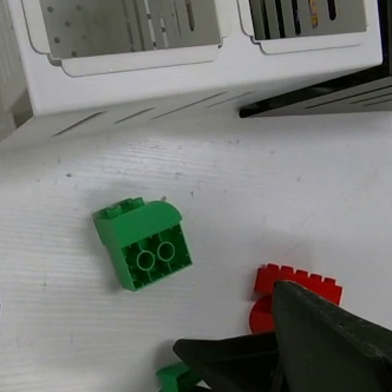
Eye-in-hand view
Input: What is the fingertip distance to the larger green lego at (147, 248)? Measure in inches. Tell me briefly.
Output: The larger green lego at (147, 248) is located 6.4in from the end effector's fingertips.
